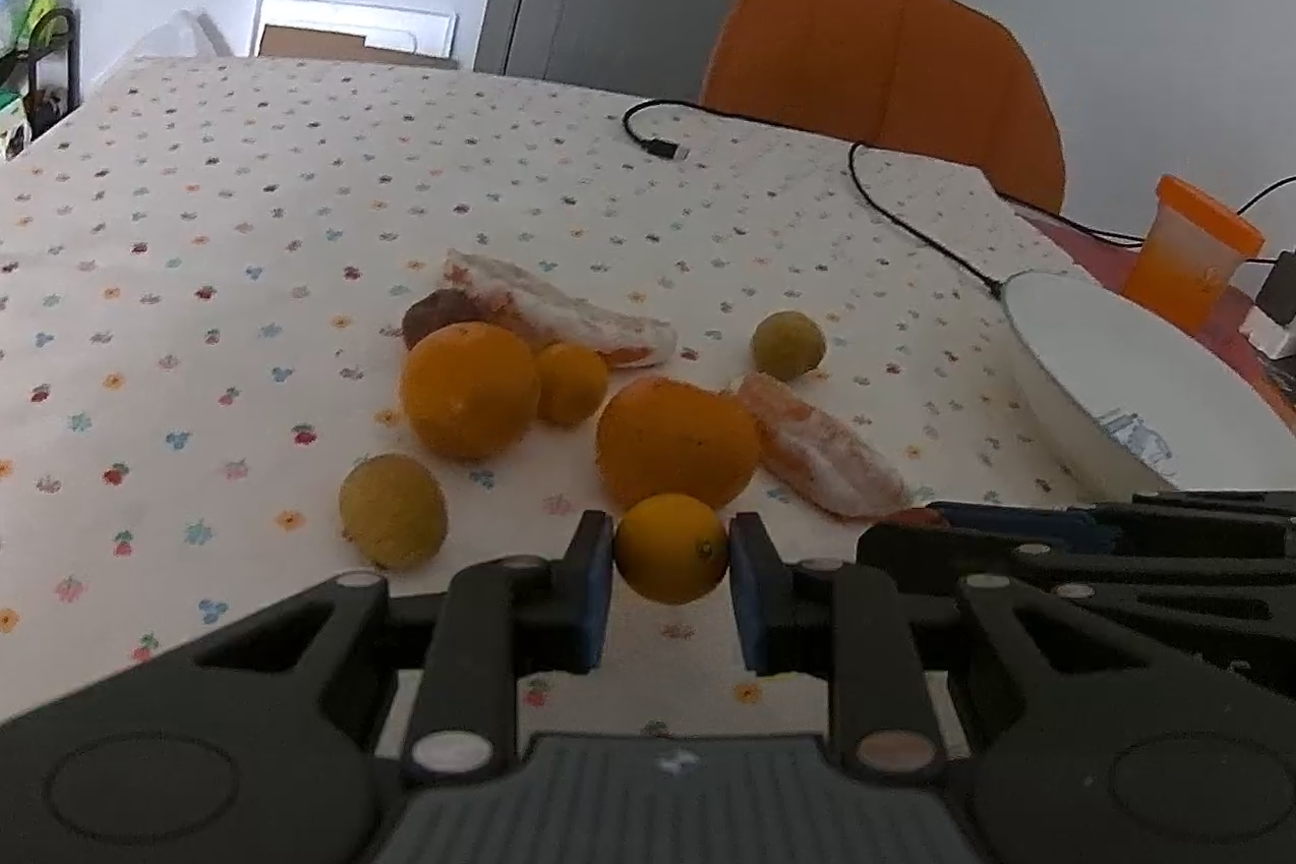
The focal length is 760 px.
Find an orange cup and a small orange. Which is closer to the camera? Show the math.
Orange cup: at (1191, 255), depth ≈ 48.0 cm
Small orange: at (671, 546), depth ≈ 13.6 cm
Comparison: 13.6 < 48.0
Answer: small orange
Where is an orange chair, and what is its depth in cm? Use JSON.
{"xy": [880, 70], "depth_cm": 79.7}
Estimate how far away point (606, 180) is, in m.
0.39
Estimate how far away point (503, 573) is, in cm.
9.9
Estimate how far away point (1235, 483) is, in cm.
30.9
